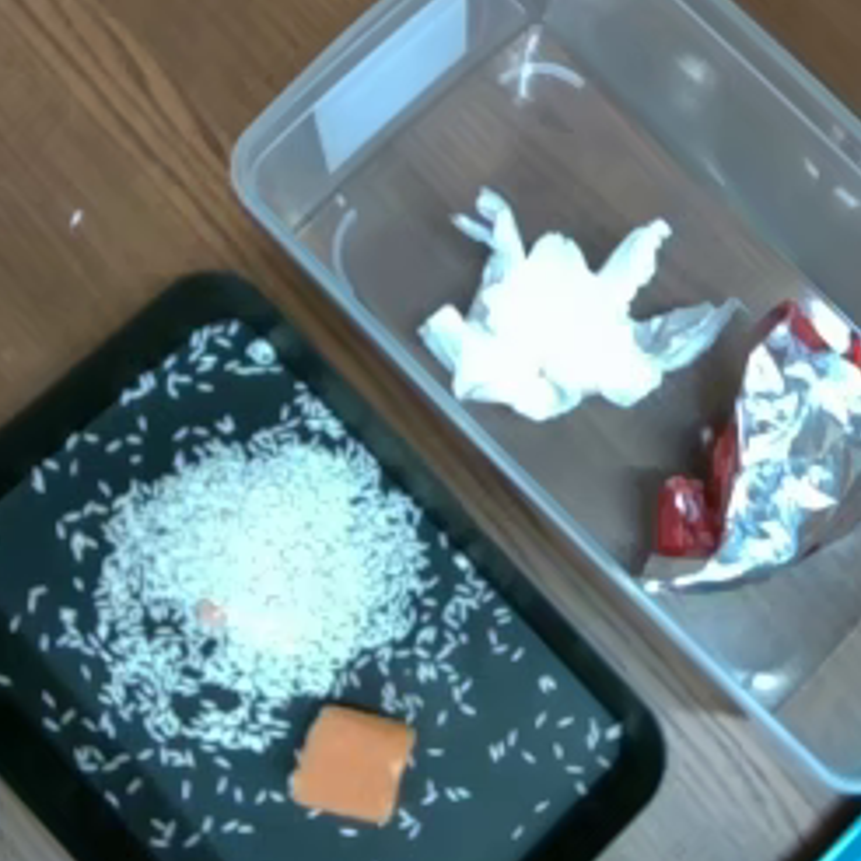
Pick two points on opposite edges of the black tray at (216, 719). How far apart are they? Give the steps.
Physical span ≈ 19.7 cm
Edge pixels: (72, 851), (453, 505)
Apparent span = √((453 − 72)² + (851 − 505)²) = 515 px
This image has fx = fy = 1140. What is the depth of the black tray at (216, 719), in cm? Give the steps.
Depth = focal length × physical span ÷ apparent span = 1140 × 19.7 ÷ 515 = 43.6 cm
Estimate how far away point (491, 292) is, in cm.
45.3
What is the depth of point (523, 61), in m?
0.521
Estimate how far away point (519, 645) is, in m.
0.469
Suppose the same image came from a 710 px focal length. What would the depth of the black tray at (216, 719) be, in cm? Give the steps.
Depth = focal length × physical span ÷ apparent span = 710 × 19.7 ÷ 515 = 27.2 cm
